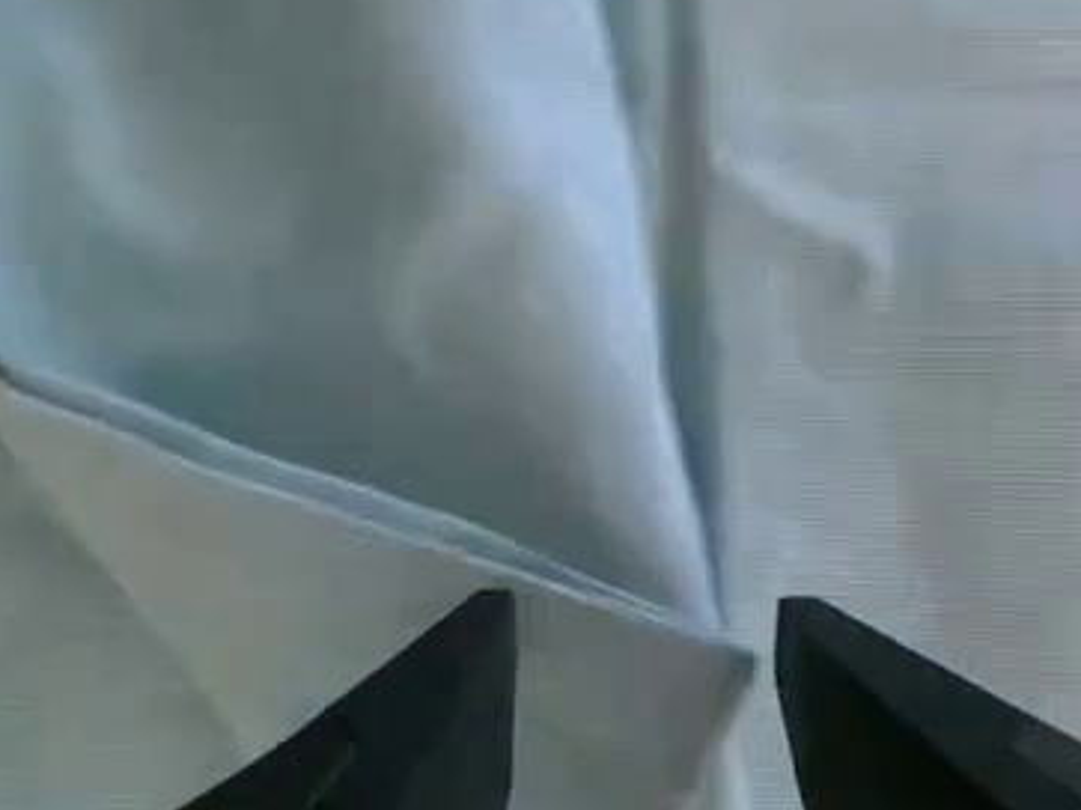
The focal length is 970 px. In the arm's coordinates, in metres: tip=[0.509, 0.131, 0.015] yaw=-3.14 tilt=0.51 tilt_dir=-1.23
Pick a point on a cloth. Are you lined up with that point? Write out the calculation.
Cloth: pixel (686, 275)
Where the gripper would land: (667, 631)
Error right in the picture ~ 0.002 m
Error up in the picture ~ 0.048 m
Picture right, in the arm's axes = (cos(yaw), sin(yaw)) = (cos(-3.14), sin(-3.14)) = (-1.000, -0.002)
Picture up, in the arm's axes = (-sin(yaw), cos(yaw)) = (0.002, -1.000)
Move = error right * picture right + error up * picture up = 0.002 * (-1.000, -0.002) + 0.048 * (0.002, -1.000) = (-0.002, -0.048) m
New position = tip + move = (0.509, 0.131) + (-0.002, -0.048) = (0.507, 0.083) m
Length of the move = sqrt((-0.002)**2 + (-0.048)**2) = 0.048 m
Lined up (within 0.02 m)? 0.048 >= 0.02, so no
